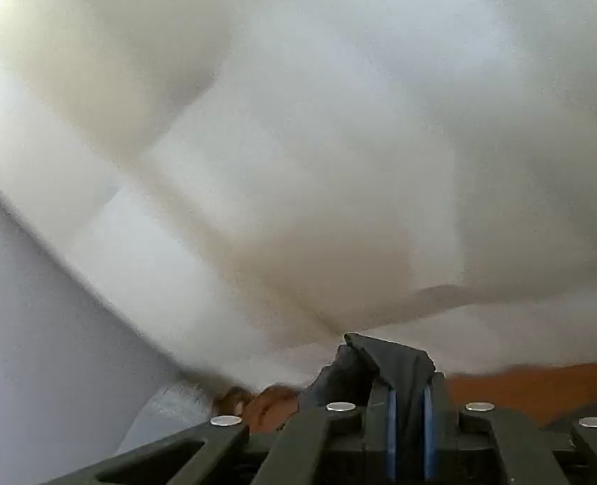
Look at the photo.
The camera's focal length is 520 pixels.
Question: Which is farther out, point (30, 50) or point (318, 357)?
Answer: point (318, 357)

Question: Measured from the camera, is point (156, 95) farther than point (105, 280)? Yes or no?
Answer: No.

Question: Now find how far point (318, 357) is from point (30, 50). Use centimetres. Just the number.
Answer: 59.5

Question: Which object lies further away from the lens, point (19, 415) or point (447, 279)?
Answer: point (19, 415)

